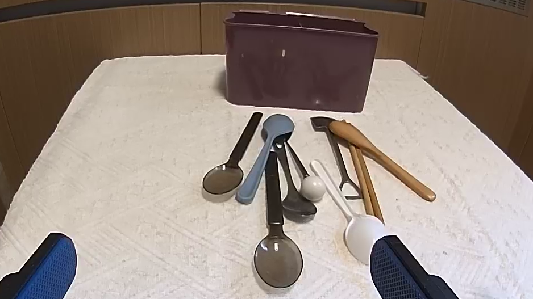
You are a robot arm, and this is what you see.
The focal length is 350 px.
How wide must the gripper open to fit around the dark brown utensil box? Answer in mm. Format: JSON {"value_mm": 180}
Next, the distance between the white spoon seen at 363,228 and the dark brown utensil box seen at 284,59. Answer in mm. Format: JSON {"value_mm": 228}
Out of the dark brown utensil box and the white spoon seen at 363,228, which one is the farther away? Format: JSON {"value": "dark brown utensil box"}
